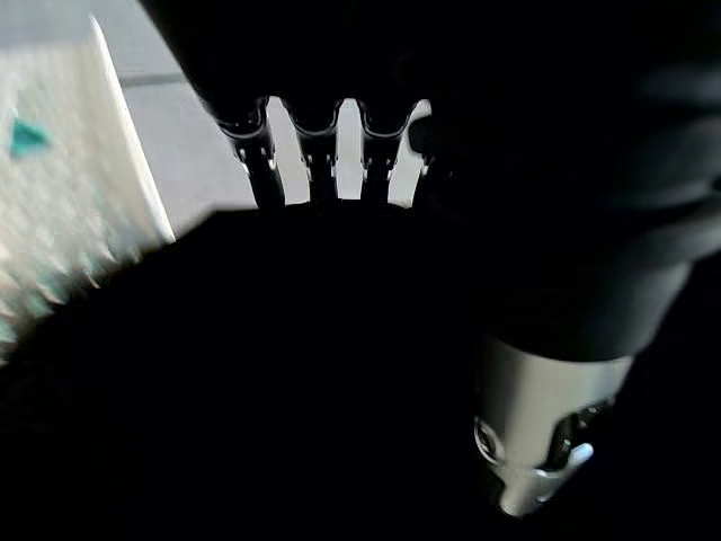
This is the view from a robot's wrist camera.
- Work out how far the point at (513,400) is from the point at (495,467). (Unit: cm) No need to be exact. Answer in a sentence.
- The actual distance between the point at (513,400) and the point at (495,467) is close to 2 cm.
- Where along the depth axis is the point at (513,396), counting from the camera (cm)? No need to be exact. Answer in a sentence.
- The estimated depth of the point at (513,396) from the camera is 8 cm.
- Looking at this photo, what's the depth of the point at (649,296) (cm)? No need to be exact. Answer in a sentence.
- The depth of the point at (649,296) is 6 cm.
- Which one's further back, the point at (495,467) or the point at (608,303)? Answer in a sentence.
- Seen from the camera, of the point at (495,467) and the point at (608,303) the further one is the point at (495,467).
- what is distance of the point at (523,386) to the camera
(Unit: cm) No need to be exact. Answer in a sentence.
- From the lens, the point at (523,386) is about 8 cm away.
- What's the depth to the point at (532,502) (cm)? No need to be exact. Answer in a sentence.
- From the viewpoint of this photo, the point at (532,502) is 8 cm away.
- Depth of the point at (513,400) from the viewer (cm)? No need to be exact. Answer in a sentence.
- From the lens, the point at (513,400) is about 8 cm away.
